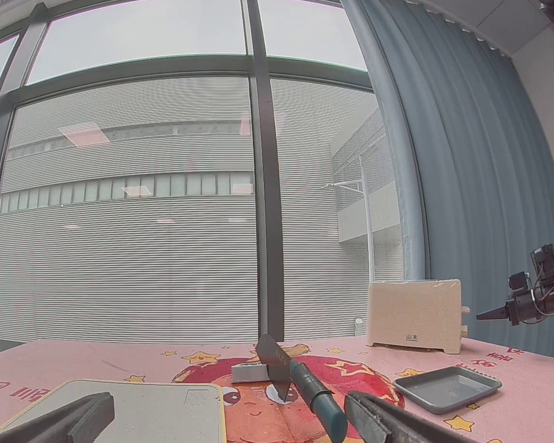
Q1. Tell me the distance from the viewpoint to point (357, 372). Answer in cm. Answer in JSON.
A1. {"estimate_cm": 39.7}

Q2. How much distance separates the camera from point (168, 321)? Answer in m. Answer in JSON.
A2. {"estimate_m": 0.886}

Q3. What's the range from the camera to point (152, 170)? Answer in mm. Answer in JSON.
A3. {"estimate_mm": 1027}

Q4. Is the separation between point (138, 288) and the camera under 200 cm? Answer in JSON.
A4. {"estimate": true}

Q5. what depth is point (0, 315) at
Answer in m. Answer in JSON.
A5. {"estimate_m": 0.682}

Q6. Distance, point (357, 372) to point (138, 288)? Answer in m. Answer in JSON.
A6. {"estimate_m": 0.875}

